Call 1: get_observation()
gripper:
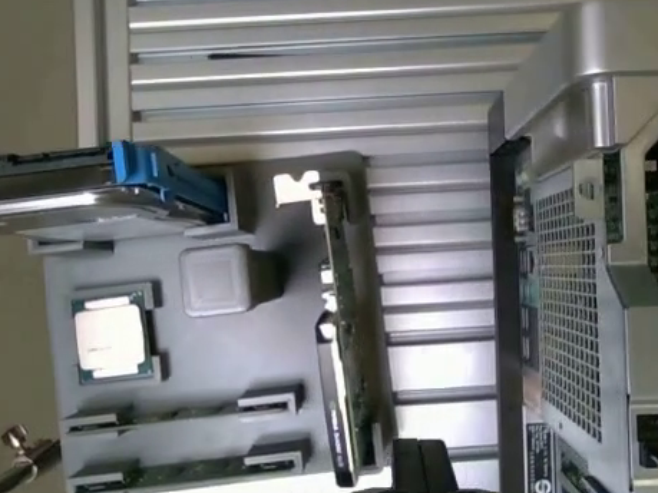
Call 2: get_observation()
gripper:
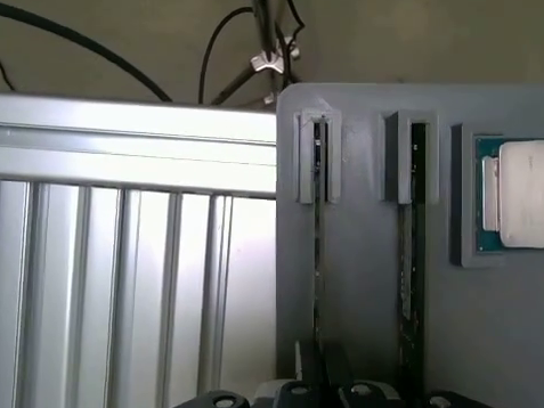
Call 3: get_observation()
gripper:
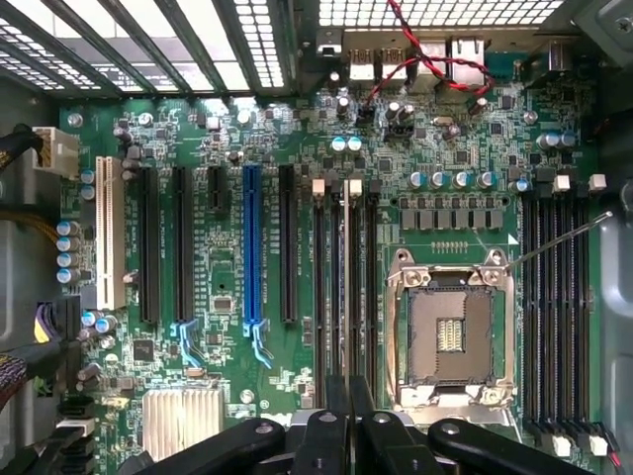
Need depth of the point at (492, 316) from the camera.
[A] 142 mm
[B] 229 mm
[B] 229 mm
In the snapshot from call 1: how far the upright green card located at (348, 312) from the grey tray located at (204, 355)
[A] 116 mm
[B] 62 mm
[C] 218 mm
[A] 116 mm
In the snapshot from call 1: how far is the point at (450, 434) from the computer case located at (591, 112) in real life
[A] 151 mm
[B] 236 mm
[B] 236 mm
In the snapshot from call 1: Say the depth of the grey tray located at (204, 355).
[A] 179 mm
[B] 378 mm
[B] 378 mm
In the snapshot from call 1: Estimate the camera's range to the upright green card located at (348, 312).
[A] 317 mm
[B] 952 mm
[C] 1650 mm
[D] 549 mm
[A] 317 mm
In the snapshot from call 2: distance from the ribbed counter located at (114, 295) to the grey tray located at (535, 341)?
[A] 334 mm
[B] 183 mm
[B] 183 mm
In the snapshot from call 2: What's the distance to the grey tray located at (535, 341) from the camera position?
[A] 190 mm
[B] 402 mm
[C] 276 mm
[A] 190 mm
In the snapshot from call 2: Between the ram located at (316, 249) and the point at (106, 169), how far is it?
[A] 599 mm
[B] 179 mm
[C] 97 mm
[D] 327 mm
[C] 97 mm
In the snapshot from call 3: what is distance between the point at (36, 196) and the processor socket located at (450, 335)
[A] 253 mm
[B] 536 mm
[A] 253 mm
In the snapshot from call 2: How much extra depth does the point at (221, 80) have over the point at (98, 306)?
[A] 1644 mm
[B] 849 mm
[B] 849 mm
